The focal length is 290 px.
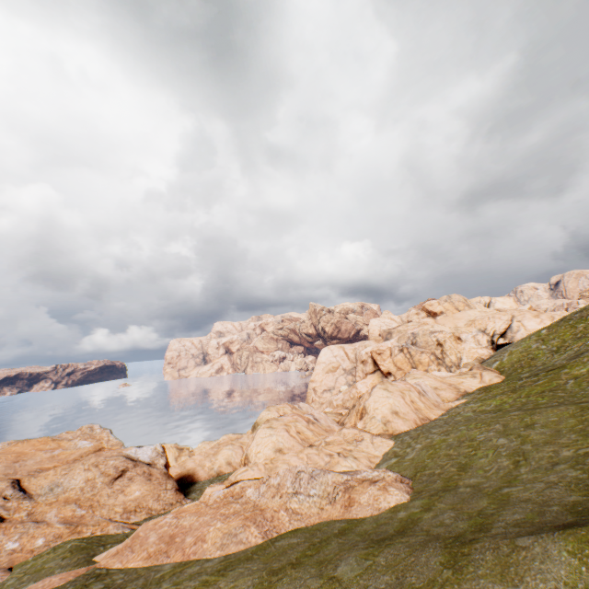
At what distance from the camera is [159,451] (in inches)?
1334

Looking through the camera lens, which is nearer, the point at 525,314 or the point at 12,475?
the point at 12,475

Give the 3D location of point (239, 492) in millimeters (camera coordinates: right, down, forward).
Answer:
(-3652, 13227, 19641)

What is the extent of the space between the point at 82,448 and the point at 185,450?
20.9m

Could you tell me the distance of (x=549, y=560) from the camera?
697 centimetres

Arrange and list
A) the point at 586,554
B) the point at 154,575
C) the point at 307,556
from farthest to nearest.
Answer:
the point at 154,575 → the point at 307,556 → the point at 586,554

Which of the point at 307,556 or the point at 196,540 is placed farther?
the point at 196,540

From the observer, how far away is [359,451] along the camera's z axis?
1069 inches

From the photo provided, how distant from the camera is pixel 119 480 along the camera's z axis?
94.2 ft

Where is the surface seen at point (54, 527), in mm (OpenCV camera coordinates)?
(-17668, 17193, 21703)

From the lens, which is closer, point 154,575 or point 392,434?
point 154,575

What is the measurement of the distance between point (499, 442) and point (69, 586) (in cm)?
2630

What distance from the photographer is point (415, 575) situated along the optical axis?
28.2ft

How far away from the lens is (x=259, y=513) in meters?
17.0

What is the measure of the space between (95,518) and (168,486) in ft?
23.5

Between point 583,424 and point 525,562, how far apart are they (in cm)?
1715

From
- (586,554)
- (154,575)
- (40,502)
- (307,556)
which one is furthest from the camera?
(40,502)

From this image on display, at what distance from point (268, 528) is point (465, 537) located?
34.5 ft

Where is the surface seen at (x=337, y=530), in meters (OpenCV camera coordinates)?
(2.10, 11.60, 14.47)

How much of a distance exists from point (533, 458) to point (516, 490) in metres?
4.80

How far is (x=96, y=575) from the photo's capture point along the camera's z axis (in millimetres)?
14656

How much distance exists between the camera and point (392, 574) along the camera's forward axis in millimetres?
8977

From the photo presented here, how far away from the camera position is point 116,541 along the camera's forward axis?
19766 millimetres
